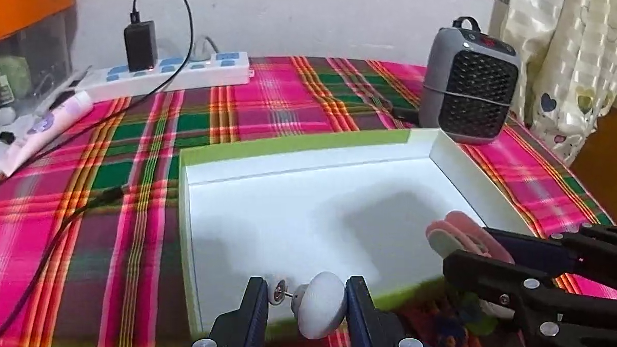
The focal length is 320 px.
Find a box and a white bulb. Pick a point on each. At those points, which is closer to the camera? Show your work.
Box: at (298, 207), depth ≈ 23.6 cm
White bulb: at (318, 305), depth ≈ 10.2 cm
Depths: 10.2 < 23.6
Closer to the camera: white bulb
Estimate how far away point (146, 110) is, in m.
0.334
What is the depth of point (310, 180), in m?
0.259
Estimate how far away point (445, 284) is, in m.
0.172
